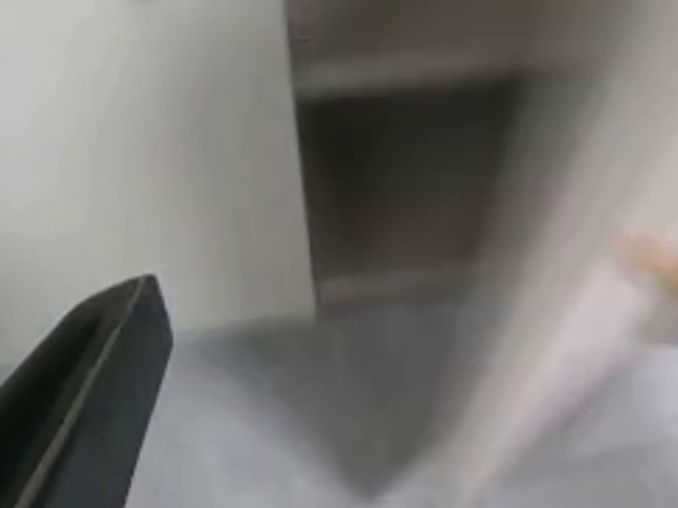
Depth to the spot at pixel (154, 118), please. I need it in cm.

I'd estimate 48.0 cm.

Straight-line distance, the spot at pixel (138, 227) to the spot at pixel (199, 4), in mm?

Around 199 mm.

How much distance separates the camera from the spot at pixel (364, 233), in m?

Approximately 0.788 m.

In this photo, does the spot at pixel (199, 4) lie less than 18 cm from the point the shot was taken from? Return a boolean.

false

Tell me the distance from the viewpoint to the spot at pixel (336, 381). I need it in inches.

Depth: 33.6 in.

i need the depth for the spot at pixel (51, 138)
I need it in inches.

Depth: 18.8 in.

